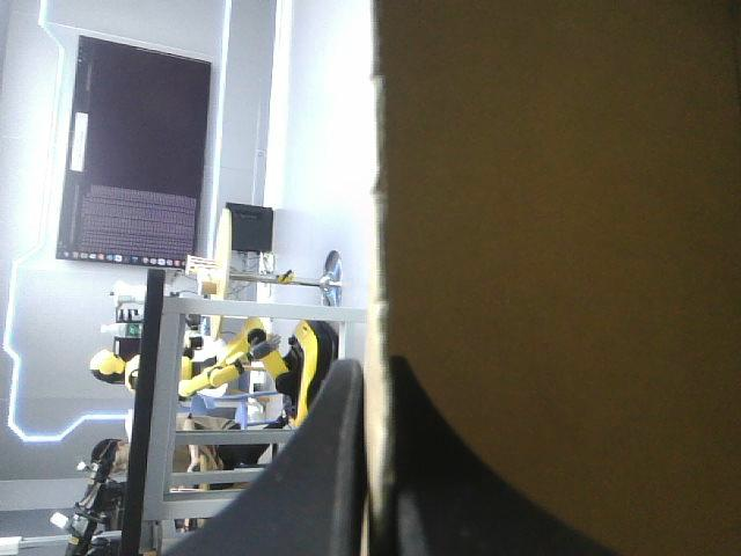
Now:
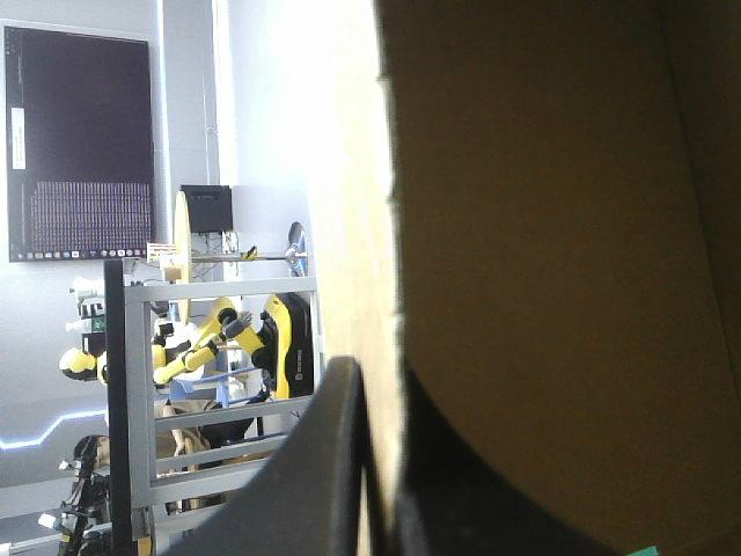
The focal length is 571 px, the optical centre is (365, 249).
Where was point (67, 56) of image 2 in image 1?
[135, 69]
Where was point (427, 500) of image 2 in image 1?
on the gripper
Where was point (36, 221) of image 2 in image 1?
[85, 223]
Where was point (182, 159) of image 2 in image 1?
[230, 178]
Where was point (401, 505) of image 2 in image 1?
on the gripper
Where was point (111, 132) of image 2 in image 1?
[167, 145]
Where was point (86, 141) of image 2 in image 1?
[142, 151]
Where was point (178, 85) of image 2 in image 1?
[235, 106]
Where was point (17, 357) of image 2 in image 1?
[50, 352]
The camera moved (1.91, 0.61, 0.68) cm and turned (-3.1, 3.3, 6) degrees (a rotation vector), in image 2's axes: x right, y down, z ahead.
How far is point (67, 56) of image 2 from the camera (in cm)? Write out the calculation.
Match in image 1: (135, 69)
Lens distortion: small
With the camera's turn undone = (135, 69) rotated by (3.1, -3.3, -6) degrees = (71, 57)
Shift in x = 71 − 67 = 4 px, too small to triangulate
Depth by eye ≈ 432.6 cm
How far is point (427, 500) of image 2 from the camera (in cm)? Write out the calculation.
Match in image 1: it moves with the camera, so can't triangulate
Depth by eye ≈ 6.8 cm
